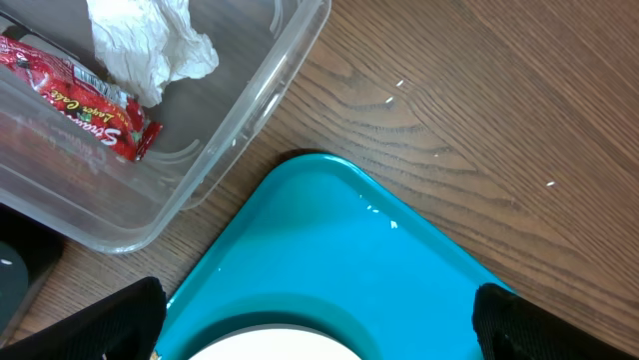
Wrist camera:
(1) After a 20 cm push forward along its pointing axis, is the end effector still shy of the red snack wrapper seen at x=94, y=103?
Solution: no
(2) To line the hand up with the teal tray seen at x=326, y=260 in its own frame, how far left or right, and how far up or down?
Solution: You'd move 0.6 cm to the right and 9.9 cm down.
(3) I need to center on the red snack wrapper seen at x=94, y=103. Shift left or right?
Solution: Left.
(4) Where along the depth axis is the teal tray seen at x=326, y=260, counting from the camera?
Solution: Estimated at 26.0 cm.
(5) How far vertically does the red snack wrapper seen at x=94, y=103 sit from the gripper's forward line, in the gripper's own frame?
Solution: Just 2.9 cm up.
